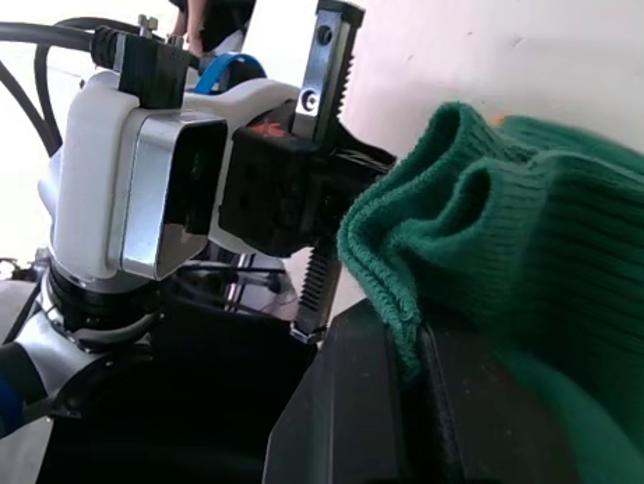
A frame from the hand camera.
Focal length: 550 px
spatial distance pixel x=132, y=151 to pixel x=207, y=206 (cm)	4.4
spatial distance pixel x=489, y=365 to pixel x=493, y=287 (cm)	2.7
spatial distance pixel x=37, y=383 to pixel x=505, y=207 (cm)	32.6
